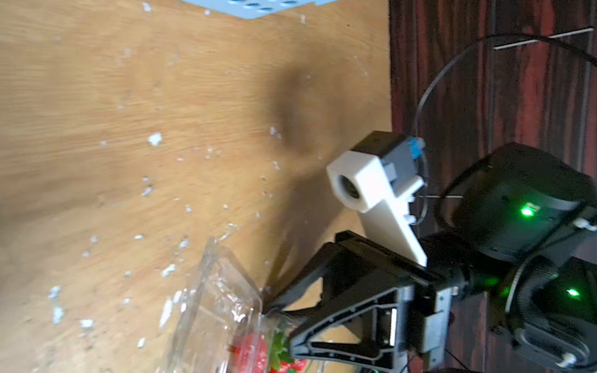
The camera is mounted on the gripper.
Between the point at (302, 57) and the point at (196, 173), which is nearer the lens?
Answer: the point at (196, 173)
From where this photo was taken, how far away is the point at (295, 79), in inches? No need to be exact.
Answer: 12 inches
Check whether the distance from the camera to the point at (249, 205) is below 20 inches.
Answer: yes
Give me the range from the camera to the point at (41, 199). Use inches. No need to be exact.
Answer: 4 inches
distance camera the point at (140, 102)
Use inches. No need to be exact.
Answer: 6 inches
Is it more than 7 inches from the camera to the point at (270, 37)?
Answer: yes
